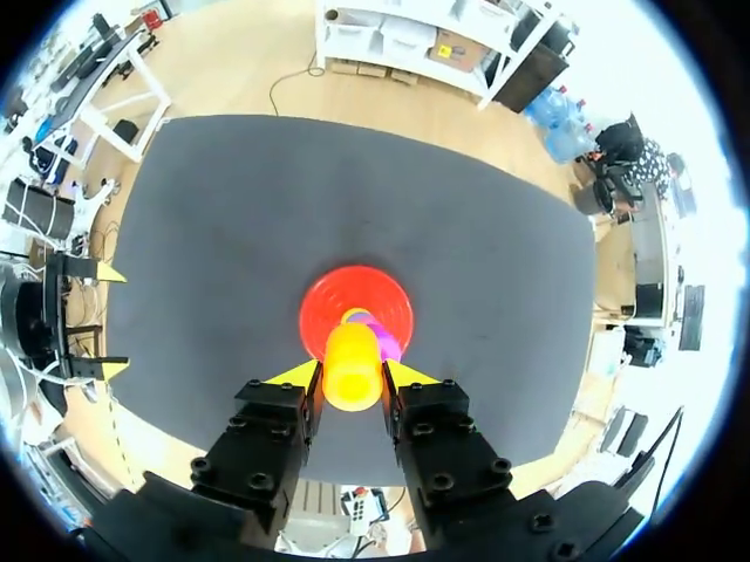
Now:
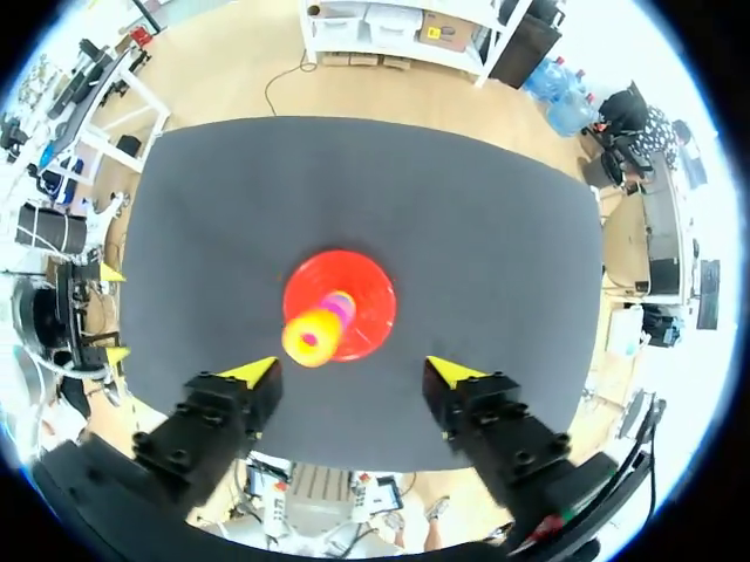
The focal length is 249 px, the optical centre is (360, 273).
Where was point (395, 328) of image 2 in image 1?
[412, 345]
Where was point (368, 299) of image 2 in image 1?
[387, 315]
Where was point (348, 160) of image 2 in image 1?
[371, 173]
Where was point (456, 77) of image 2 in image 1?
[459, 97]
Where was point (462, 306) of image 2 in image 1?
[471, 326]
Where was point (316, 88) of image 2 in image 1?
[322, 94]
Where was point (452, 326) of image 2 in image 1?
[462, 344]
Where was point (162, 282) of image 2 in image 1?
[157, 282]
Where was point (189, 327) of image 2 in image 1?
[186, 334]
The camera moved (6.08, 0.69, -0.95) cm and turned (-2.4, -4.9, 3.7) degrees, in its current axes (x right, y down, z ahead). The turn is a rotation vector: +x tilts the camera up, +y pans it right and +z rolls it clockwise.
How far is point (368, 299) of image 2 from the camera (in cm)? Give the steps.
Same point in image 1: (387, 315)
Lens distortion: small
Without the rotation = (387, 315) rotated by (2.4, 4.9, -3.7) degrees = (411, 302)
Disparity in x = 411 − 368 = 43 px
Pixels from centre = 411 − 360 = 51 px
Depth = (focal length × move right − pixels from centre × move ahead) / disparity = (249 × 6.08 − 51 × (-0.95)) / 43 = (1513.92 − (-48.45)) / 43 = 1562.37 / 43 = 36.3 cm
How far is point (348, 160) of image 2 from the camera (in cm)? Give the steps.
Same point in image 1: (371, 173)
Lens distortion: too large to triangulate
Depth ≈ 39.6 cm
